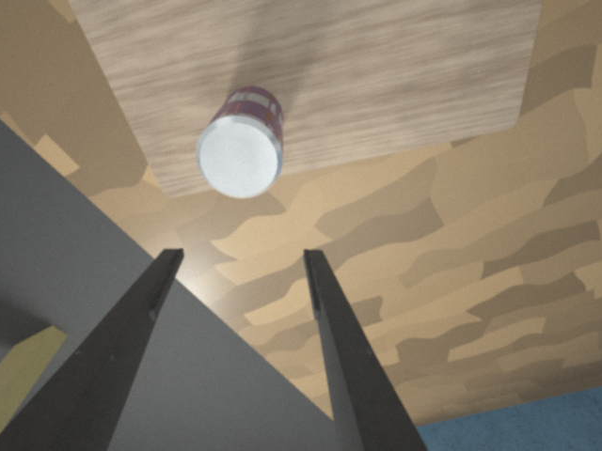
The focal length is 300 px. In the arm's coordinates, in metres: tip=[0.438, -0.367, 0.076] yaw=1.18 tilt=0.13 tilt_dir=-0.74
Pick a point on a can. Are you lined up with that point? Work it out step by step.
Can: at (243, 144)
Where the gripper would land: (260, 159)
Error right in the picture ≈ -0.012 m
Error up in the picture ≈ 0.011 m
Picture right, in the arm's axes = (cos(yaw), sin(yaw)) = (cos(1.18), sin(1.18)) = (0.381, 0.925)
Picture up, in the arm's axes = (-sin(yaw), cos(yaw)) = (-0.925, 0.381)
Move = error right × picture right + error up × picture up = -0.012 × (0.381, 0.925) + 0.011 × (-0.925, 0.381) = (-0.015, -0.007) m
New position = tip + move = (0.438, -0.367) + (-0.015, -0.007) = (0.423, -0.374) m
Length of the move = √((-0.015)² + (-0.007)²) = 0.017 m
Lined up (within 0.02 m)? 0.017 < 0.02, so yes
